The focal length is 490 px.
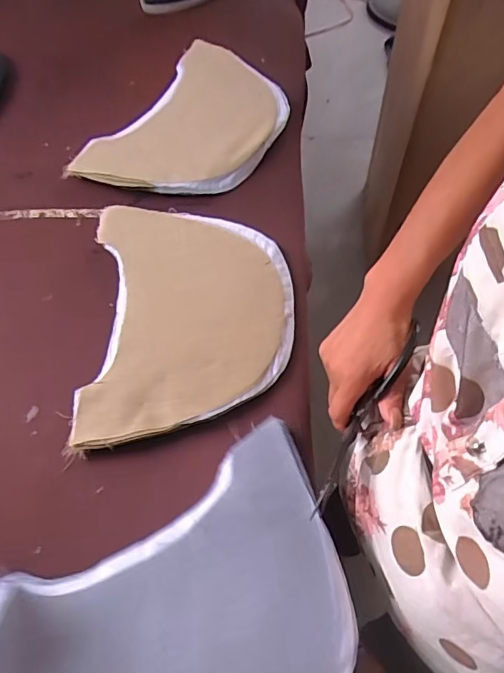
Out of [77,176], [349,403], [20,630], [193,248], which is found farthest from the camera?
[77,176]

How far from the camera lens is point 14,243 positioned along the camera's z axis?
60.8cm

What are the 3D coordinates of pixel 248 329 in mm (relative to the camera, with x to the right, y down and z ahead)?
(-4, -7, 515)

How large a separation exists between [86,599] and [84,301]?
0.32 metres

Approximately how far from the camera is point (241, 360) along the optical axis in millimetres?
495

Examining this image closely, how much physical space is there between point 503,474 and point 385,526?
16.3cm

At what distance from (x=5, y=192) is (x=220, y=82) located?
32.3 centimetres

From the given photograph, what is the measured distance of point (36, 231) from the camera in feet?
2.03

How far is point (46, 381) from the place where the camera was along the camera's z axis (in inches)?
20.05

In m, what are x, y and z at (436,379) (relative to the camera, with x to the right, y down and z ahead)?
(0.113, 0.026, 0.299)

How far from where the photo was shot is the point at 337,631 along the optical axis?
0.35m

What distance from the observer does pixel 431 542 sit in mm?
335

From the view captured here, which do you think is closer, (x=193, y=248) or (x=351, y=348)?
(x=351, y=348)

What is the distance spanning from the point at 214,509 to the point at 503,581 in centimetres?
23.8

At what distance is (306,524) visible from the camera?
405 mm

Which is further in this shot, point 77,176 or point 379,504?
point 77,176

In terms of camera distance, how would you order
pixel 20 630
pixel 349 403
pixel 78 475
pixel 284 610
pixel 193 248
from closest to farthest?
pixel 20 630, pixel 284 610, pixel 349 403, pixel 78 475, pixel 193 248

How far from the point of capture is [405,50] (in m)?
1.20

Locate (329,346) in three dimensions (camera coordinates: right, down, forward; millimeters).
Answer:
(69, 10, 441)

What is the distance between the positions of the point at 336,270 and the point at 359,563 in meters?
0.98

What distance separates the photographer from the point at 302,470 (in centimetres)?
43.4

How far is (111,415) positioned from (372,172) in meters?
1.36

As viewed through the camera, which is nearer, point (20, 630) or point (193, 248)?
point (20, 630)
